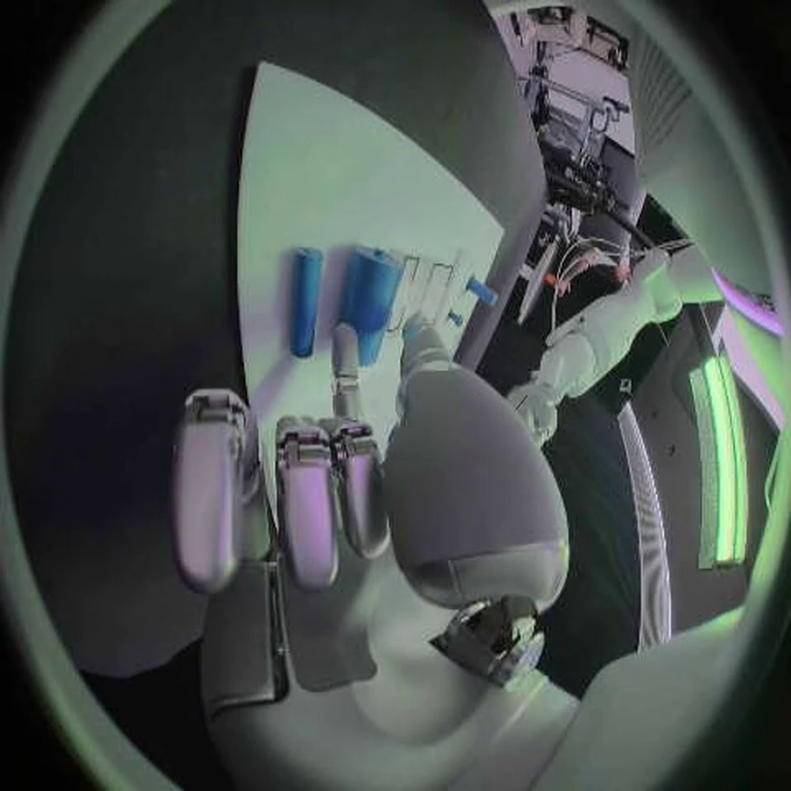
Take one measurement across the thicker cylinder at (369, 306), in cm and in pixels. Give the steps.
Physical size ~ 3.1 cm
Edge pixels: (342, 299), (391, 313)
Size in pixels = sqrt((391 - 342)**2 + (313 - 299)**2) = 51 px
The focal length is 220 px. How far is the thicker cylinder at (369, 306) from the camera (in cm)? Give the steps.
Distance from the camera = focal length * physical size / size in pixels = 220 * 3.1 / 51 = 13.4 cm
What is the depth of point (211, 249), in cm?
7.2
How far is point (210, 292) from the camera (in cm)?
8.1
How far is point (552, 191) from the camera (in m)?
0.445
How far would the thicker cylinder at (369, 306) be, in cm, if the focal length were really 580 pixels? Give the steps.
Distance from the camera = focal length * physical size / size in pixels = 580 * 3.1 / 51 = 35.3 cm
